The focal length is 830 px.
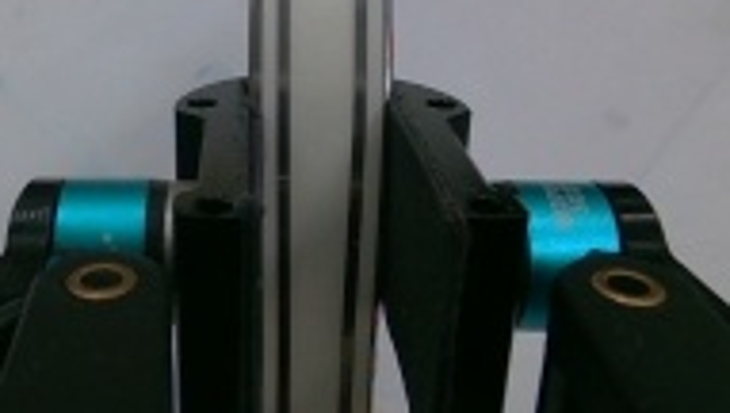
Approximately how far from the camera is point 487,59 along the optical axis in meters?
0.207

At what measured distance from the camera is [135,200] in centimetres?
8.2

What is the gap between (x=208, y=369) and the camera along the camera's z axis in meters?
0.080

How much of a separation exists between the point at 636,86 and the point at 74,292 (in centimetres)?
17.0

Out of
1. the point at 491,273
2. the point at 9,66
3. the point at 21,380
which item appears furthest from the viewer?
the point at 9,66

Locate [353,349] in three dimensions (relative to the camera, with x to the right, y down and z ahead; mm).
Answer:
(-2, 15, 94)

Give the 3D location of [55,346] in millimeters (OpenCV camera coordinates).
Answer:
(-23, 10, 61)

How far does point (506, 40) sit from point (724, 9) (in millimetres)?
56

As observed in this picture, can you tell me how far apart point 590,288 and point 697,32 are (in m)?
0.161

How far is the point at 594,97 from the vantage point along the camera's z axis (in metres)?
0.206

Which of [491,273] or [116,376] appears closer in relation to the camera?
[116,376]

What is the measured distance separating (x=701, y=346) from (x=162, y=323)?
0.041 metres

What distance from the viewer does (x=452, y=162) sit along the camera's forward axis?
8.7 cm

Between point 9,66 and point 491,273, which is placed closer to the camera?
point 491,273

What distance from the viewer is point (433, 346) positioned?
83 mm

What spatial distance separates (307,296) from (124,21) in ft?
0.440

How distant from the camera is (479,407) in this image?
8.4 cm

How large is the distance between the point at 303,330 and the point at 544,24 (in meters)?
0.143

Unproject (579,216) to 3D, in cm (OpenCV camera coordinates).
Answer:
(2.0, 0.1, 8.4)

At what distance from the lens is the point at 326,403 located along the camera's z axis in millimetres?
93

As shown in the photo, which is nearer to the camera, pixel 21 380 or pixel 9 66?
pixel 21 380

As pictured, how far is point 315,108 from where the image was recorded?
0.091 metres

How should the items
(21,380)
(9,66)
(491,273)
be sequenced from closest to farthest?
1. (21,380)
2. (491,273)
3. (9,66)
